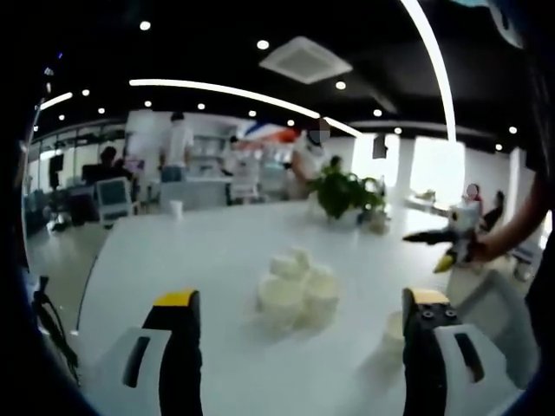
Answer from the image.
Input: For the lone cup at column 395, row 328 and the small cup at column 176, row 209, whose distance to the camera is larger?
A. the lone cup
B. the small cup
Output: B
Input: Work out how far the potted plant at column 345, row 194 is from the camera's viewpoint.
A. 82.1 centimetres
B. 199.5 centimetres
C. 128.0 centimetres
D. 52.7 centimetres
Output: A
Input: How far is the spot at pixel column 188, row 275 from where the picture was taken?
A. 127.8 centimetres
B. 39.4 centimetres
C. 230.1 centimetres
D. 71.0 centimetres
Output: B
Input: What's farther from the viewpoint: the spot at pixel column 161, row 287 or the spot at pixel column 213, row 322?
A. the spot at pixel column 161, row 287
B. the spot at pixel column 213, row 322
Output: A
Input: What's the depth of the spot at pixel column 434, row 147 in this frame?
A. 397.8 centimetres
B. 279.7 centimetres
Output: A
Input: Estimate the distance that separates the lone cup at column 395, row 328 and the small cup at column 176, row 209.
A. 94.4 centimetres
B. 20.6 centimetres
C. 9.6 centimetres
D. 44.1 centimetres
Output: A
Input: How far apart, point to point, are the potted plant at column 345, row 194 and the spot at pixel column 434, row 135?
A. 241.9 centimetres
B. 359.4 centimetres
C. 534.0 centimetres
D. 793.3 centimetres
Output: C
